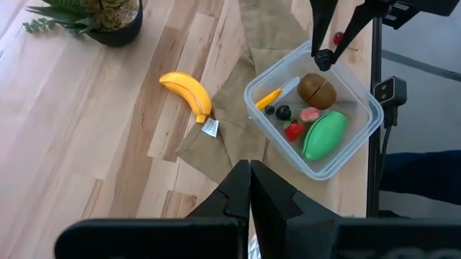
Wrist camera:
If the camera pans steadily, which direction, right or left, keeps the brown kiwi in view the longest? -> right
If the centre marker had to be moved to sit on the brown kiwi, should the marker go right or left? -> right
